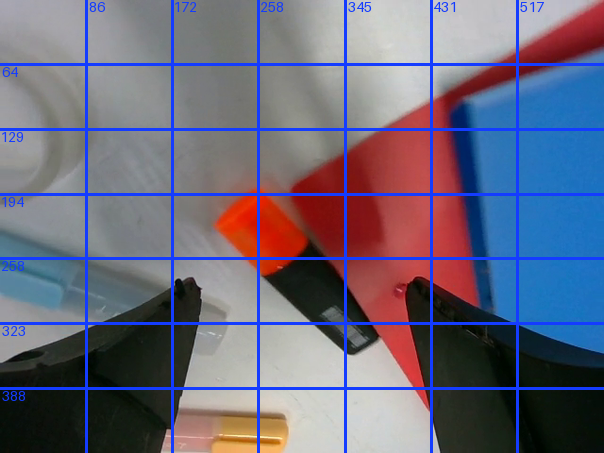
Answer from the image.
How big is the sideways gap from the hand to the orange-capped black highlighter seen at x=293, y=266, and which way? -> 0.4 cm to the left
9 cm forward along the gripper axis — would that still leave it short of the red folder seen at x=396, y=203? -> no
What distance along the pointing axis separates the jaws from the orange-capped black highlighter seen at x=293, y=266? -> around 1.4 cm
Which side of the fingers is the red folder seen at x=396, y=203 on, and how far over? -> 4.3 cm to the right
